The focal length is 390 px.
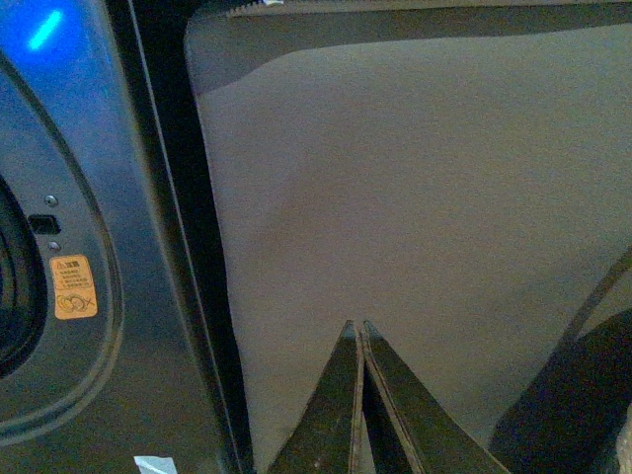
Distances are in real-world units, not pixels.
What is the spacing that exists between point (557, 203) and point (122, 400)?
416 millimetres

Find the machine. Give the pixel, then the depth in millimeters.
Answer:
(90, 197), 270 millimeters

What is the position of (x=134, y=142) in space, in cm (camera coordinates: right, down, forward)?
(-11.5, -6.3, 24.8)

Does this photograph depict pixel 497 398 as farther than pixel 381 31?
Yes

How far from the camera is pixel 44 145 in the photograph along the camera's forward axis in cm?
24.9

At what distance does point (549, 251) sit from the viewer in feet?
0.99

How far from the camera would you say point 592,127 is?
0.25 metres

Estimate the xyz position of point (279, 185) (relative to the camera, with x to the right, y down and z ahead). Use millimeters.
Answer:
(-26, -40, 277)

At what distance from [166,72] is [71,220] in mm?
126

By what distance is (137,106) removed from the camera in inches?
9.50

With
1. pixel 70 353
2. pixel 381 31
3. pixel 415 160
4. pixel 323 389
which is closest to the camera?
pixel 323 389

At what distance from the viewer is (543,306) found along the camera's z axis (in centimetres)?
33.1

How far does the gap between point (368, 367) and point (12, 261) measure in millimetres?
330

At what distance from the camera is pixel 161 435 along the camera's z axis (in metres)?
0.41

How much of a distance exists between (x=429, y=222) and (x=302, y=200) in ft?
0.31

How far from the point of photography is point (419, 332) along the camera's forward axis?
346 mm

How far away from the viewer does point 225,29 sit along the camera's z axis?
229 millimetres

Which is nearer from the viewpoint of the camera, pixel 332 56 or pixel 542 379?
pixel 332 56
